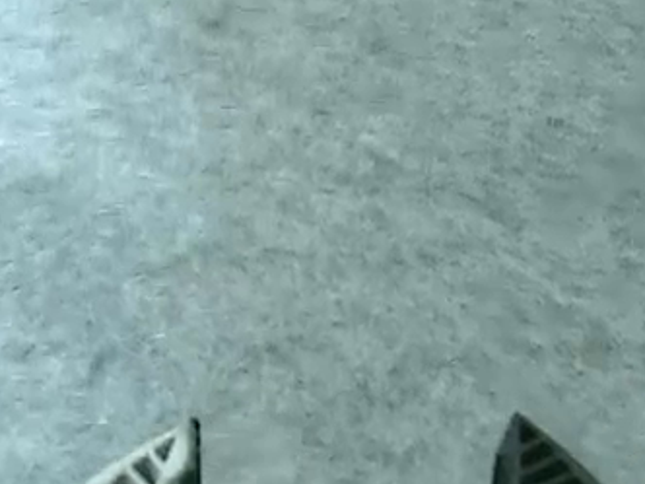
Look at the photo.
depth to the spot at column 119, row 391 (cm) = 20
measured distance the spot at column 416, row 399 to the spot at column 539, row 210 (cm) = 7
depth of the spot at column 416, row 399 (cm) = 21
